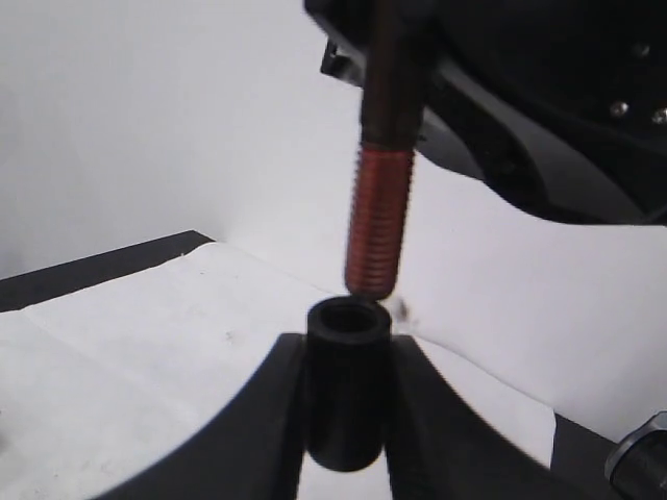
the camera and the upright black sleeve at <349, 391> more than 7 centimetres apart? Yes.
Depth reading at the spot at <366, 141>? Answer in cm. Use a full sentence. The distance from the camera to the spot at <366, 141> is 8.3 centimetres.
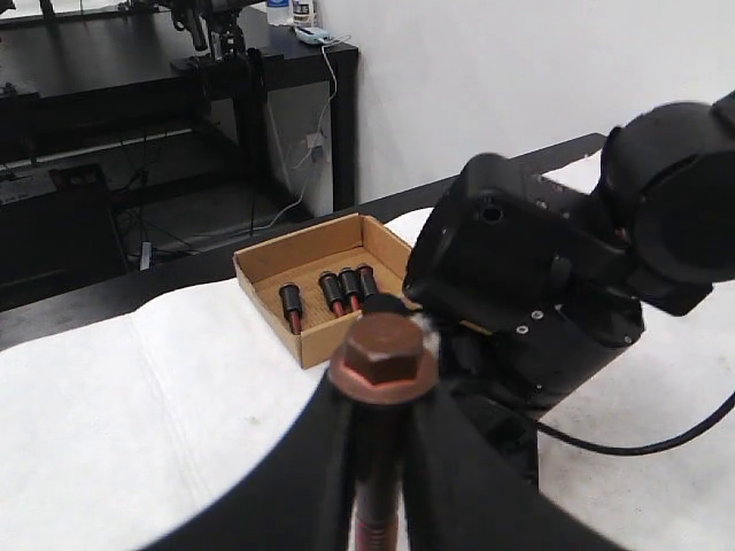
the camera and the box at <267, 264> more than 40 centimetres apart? Yes.
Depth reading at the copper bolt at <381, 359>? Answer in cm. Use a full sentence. The distance from the camera to the copper bolt at <381, 359> is 9.6 centimetres.
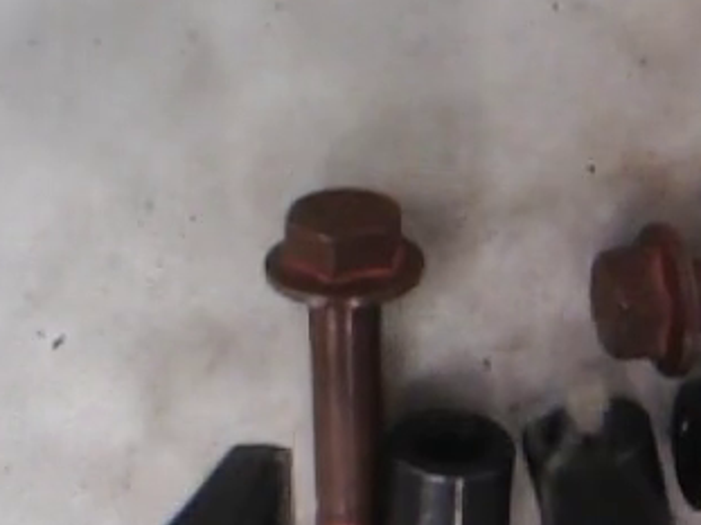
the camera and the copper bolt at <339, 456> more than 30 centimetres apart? No.
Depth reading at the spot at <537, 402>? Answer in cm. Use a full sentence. The distance from the camera to the spot at <537, 402> is 16.0 centimetres.
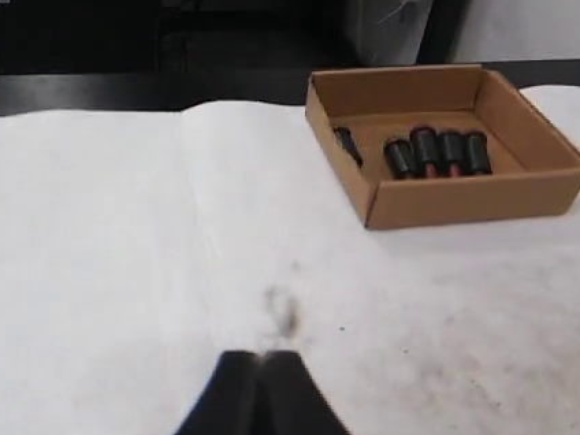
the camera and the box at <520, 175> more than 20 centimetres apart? Yes.
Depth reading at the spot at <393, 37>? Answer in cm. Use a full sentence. The distance from the camera to the spot at <393, 37> is 173.7 centimetres.
